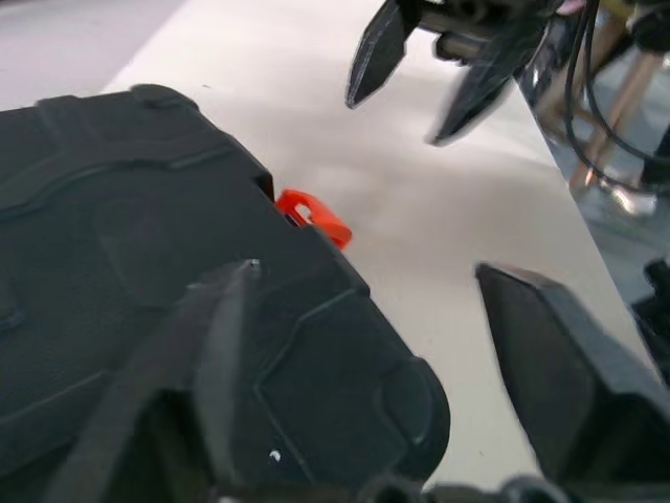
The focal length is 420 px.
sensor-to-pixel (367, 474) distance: 12 cm
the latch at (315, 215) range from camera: 20 cm
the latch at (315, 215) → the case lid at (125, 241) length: 9 cm
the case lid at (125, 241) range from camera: 16 cm
